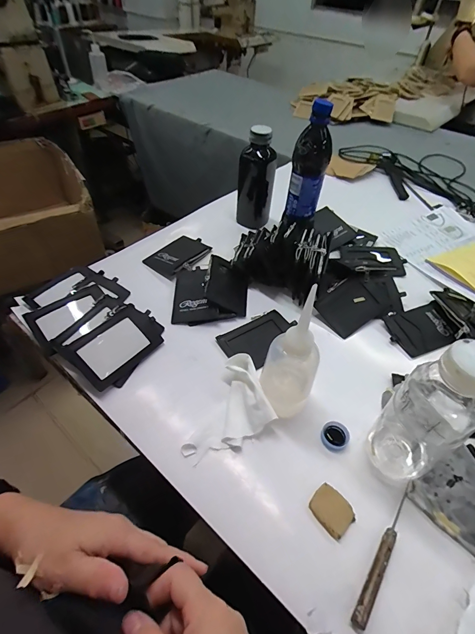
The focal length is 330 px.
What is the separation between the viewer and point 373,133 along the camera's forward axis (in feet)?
3.798

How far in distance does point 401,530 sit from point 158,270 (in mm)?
482

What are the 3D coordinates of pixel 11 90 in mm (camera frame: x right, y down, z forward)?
(-756, -756, 1098)

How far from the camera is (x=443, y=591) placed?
29.9 centimetres

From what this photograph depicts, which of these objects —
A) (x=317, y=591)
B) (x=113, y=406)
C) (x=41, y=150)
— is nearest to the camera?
(x=317, y=591)

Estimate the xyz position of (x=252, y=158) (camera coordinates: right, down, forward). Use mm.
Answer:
(28, -293, 611)

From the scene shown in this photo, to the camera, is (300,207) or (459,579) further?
(300,207)

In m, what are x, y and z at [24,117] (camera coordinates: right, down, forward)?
(-0.695, -0.652, 1.073)

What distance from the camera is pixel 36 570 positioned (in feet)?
0.730

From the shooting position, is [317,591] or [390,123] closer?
[317,591]

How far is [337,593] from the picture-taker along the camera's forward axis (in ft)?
0.959

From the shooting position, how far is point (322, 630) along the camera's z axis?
0.277 meters

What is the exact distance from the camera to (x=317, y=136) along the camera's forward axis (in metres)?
0.516

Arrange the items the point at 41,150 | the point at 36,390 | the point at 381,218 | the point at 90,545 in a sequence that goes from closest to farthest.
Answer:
the point at 90,545, the point at 381,218, the point at 41,150, the point at 36,390

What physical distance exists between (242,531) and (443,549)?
7.67 inches

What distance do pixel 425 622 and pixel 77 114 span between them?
156.7 centimetres

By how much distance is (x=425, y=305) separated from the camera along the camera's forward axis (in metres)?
0.534

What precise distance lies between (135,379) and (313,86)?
1415 millimetres

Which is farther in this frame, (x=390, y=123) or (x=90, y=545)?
(x=390, y=123)

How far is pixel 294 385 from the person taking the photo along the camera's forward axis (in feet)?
1.280

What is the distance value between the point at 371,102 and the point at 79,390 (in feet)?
4.661

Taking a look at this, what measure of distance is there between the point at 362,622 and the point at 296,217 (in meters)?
0.544

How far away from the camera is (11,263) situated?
43.20 inches
